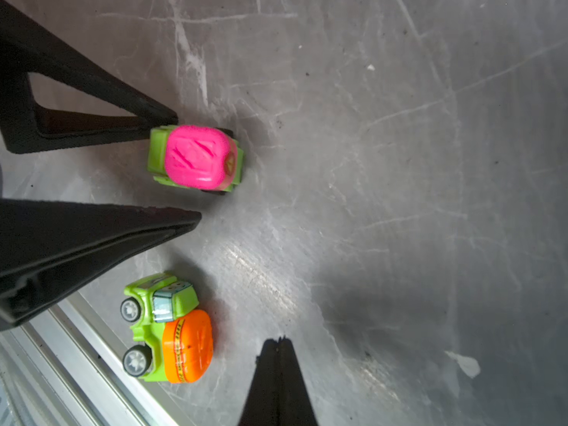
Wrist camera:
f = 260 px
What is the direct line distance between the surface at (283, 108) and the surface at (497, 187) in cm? roughly 9.9 centimeters
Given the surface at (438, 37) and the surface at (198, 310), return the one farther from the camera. the surface at (198, 310)
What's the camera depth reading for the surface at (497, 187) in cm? roughly 10.8 centimeters
